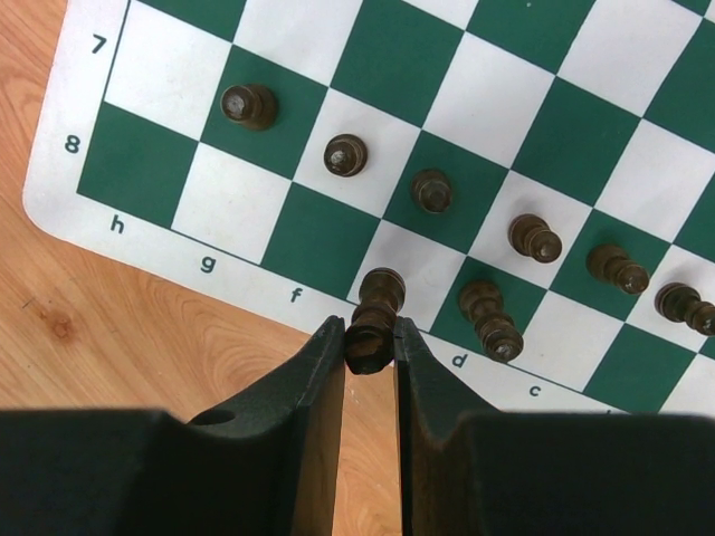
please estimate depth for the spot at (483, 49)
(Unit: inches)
The spot at (483, 49) sits about 6.6 in away.
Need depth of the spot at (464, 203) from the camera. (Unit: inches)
7.2 in.
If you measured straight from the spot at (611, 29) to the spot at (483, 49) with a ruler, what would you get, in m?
Estimated: 0.046 m.
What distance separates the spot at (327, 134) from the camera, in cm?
Maybe 17.9 cm.
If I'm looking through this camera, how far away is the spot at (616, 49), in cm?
Roughly 16.5 cm from the viewpoint.
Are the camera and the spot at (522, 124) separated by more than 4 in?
Yes.
